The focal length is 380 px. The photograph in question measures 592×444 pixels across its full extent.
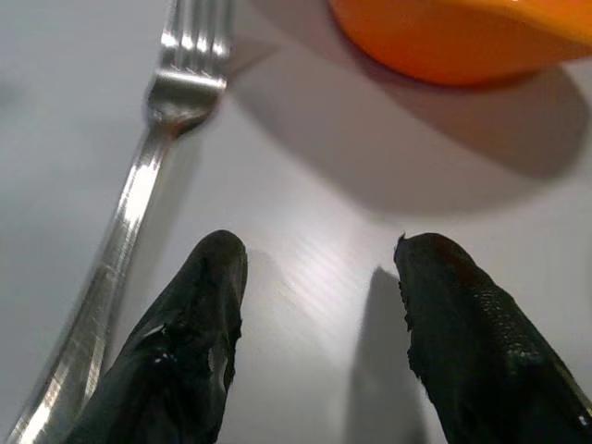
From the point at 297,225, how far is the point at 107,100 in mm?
76

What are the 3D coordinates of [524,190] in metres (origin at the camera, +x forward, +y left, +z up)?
(0.138, -0.085, 0.011)

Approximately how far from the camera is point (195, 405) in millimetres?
63

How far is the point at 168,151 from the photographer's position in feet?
0.39

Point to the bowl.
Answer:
[462,37]

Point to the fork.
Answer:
(139, 185)

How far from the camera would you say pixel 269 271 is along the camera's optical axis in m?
0.11

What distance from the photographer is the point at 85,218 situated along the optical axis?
0.10 meters

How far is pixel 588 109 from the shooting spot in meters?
0.16

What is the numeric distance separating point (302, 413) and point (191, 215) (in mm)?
61

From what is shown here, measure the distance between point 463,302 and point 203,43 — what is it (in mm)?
125

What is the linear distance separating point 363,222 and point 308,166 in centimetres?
2.6

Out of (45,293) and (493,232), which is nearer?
(45,293)

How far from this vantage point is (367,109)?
14.3cm

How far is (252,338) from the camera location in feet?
0.32

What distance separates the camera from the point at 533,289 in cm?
11.6

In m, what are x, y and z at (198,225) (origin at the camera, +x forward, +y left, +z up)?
(0.109, 0.029, -0.002)

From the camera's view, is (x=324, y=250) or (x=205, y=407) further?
(x=324, y=250)

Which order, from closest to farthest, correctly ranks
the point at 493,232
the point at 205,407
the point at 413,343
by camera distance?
the point at 205,407 < the point at 413,343 < the point at 493,232
